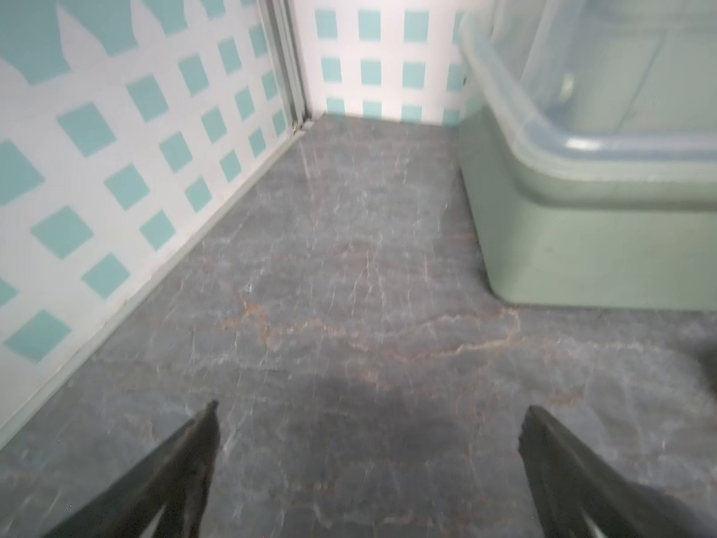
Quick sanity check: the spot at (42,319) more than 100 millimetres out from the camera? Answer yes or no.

yes

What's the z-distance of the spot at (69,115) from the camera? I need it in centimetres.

23.5

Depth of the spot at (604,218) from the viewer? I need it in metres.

0.119

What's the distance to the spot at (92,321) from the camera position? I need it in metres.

0.283

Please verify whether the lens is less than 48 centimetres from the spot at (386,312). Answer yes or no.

yes

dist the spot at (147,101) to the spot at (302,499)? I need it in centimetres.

33.2

